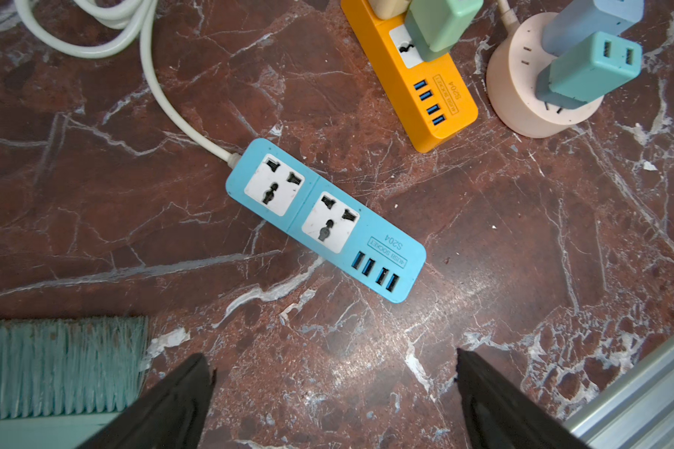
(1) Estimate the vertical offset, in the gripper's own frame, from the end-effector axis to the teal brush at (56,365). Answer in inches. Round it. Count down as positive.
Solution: 3
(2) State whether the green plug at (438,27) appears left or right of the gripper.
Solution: right
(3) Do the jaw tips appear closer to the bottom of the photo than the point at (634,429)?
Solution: no
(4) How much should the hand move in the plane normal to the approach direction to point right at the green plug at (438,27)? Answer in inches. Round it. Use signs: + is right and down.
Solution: [3, -5]
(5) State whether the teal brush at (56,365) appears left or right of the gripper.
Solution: left
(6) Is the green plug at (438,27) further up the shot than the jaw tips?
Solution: yes
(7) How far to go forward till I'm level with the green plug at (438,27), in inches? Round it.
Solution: 6
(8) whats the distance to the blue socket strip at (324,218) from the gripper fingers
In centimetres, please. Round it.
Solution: 11
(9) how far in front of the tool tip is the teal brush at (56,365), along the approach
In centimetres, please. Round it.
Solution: 5
